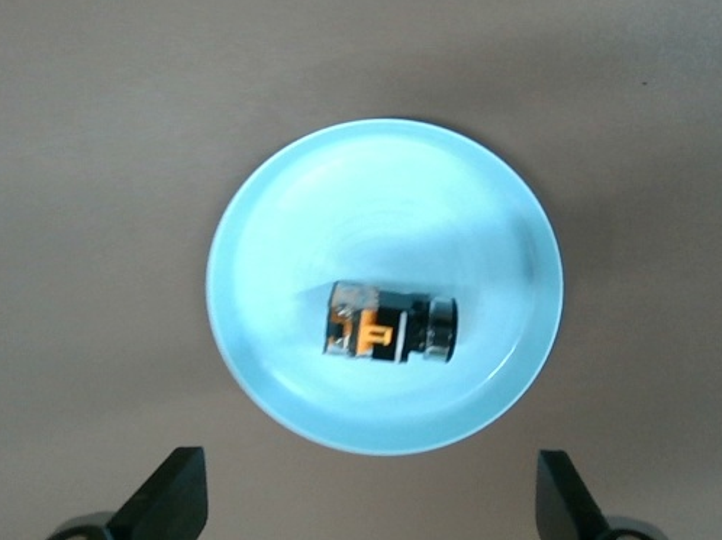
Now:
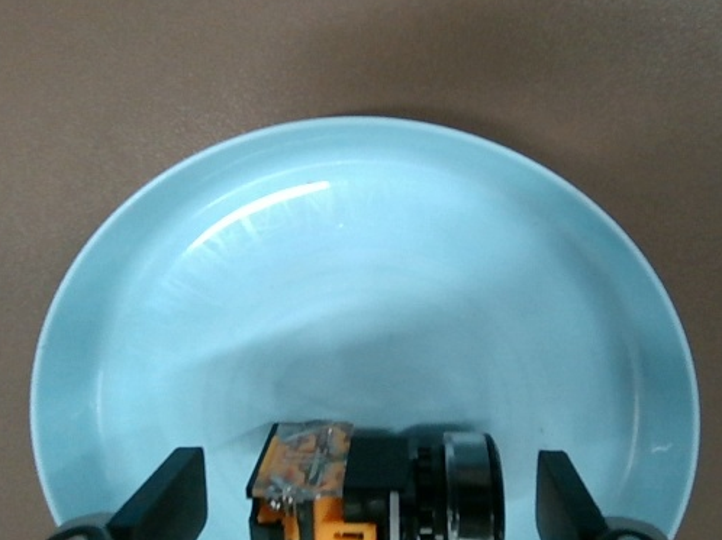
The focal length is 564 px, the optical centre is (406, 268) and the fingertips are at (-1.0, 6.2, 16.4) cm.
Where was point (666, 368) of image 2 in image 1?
[549, 274]
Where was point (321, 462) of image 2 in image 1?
[363, 298]
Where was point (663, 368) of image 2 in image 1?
[548, 274]
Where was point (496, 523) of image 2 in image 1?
[451, 339]
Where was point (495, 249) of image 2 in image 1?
[470, 200]
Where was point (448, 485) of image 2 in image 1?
[429, 319]
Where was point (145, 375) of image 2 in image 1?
[270, 245]
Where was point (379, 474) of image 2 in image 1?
[397, 303]
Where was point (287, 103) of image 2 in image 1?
[370, 106]
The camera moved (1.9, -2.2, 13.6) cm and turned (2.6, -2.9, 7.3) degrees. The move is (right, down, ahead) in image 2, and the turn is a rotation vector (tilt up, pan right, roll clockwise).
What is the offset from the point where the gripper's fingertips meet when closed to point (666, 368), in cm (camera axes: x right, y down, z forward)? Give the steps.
Same point in image 1: (549, 274)
Lens distortion: small
With the camera's turn undone = (549, 274) rotated by (-2.6, 2.9, -7.3) degrees = (581, 279)
Disparity in y = 279 - 368 = -89 px
Pixels from centre = 279 - 268 = 11 px
Depth = (focal length * move down - pixels from centre * move ahead) / disparity = (564 * (-2.2) - 11 * 13.6) / (-89) = (-1240.8 - 149.6) / (-89) = -1390.4 / (-89) = 15.6 cm
Right of the camera = (x - centre x) * depth / focal length = (666 - 406) * 15.6 / 564 = 7.2 cm
Down from the camera = (y - centre y) * depth / focal length = (368 - 268) * 15.6 / 564 = 2.8 cm
From the fingertips = (right, down, depth) - fingertips = (7.2, 2.8, 15.6) - (-1.0, 6.2, 16.4) = (8.2, -3.4, -0.8) cm
Would closing now pinch that exact spot? no
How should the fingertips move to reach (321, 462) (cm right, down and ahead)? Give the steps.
Same point in image 1: (363, 298)
Lens distortion: small
With the camera's turn undone = (363, 298) rotated by (-2.6, 2.9, -7.3) degrees = (397, 327)
Disparity in y = 327 - 462 = -135 px
Pixels from centre = 327 - 268 = 59 px
Depth = (focal length * move down - pixels from centre * move ahead) / disparity = (564 * (-2.2) - 59 * 13.6) / (-135) = (-1240.8 - 802.4) / (-135) = -2043.2 / (-135) = 15.1 cm
Right of the camera = (x - centre x) * depth / focal length = (321 - 406) * 15.1 / 564 = -2.3 cm
Down from the camera = (y - centre y) * depth / focal length = (462 - 268) * 15.1 / 564 = 5.2 cm
From the fingertips = (right, down, depth) - fingertips = (-2.3, 5.2, 15.1) - (-1.0, 6.2, 16.4) = (-1.3, -1.0, -1.3) cm
Would closing now pinch that exact spot? maybe
